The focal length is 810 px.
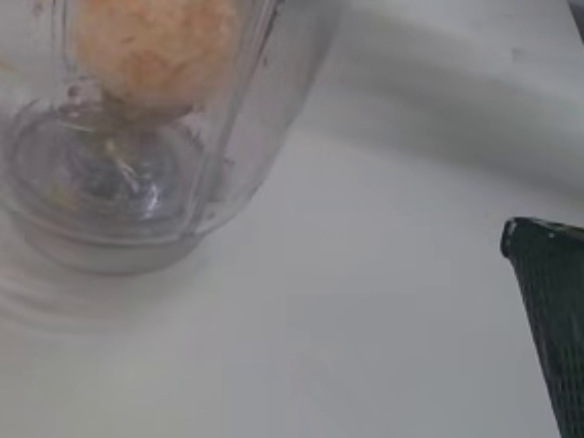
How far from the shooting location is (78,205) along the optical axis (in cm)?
22.0

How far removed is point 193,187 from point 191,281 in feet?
0.134

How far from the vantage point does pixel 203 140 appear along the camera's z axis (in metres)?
0.216

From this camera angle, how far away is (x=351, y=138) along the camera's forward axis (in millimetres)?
334

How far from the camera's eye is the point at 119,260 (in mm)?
251

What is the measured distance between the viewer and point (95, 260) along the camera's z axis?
0.253 metres

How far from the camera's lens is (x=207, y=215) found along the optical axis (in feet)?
0.821

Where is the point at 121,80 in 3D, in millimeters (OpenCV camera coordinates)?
(-41, -33, 191)

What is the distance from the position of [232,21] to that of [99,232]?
77 mm

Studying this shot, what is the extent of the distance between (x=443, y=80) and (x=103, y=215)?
21.5 cm

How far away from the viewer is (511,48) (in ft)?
1.410

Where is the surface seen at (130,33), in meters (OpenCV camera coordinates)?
(-0.037, -0.042, 0.180)

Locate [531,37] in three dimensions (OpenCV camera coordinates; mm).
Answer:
(122, -95, 443)

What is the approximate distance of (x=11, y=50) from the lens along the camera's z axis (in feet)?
0.608

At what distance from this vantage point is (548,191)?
0.343 meters

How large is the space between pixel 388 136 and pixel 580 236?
0.252 m
